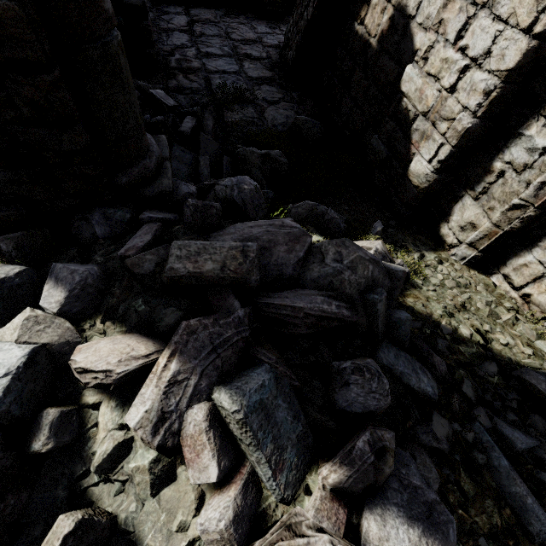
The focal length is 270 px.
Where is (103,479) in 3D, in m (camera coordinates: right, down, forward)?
(-0.95, 1.16, 1.53)

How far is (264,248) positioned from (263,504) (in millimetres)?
1695

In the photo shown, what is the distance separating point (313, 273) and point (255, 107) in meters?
5.33

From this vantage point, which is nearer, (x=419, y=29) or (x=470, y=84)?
(x=470, y=84)

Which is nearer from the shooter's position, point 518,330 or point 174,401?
point 174,401

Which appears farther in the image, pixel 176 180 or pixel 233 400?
pixel 176 180

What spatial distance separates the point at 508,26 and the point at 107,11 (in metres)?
3.36

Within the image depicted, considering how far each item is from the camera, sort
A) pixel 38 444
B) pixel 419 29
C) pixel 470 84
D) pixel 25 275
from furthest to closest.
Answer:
pixel 419 29 > pixel 470 84 > pixel 25 275 > pixel 38 444

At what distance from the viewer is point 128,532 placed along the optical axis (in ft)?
4.81

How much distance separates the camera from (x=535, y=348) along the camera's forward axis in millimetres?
2898

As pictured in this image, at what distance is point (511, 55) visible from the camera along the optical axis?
248 centimetres

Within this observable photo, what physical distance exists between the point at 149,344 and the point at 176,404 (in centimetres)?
38

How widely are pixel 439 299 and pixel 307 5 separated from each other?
20.6 feet

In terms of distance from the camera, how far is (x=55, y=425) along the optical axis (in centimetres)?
149

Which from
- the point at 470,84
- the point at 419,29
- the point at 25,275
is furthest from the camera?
the point at 419,29

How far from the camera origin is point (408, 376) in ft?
7.36

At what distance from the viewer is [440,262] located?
364 cm

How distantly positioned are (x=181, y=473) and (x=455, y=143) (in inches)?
156

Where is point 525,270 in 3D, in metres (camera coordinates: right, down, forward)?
(2.93, -0.02, 3.18)

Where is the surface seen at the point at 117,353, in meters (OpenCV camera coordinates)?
(-0.88, 0.46, 1.55)

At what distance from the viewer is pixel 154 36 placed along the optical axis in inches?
291

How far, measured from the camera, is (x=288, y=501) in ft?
5.15

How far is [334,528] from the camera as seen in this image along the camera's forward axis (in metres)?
1.43
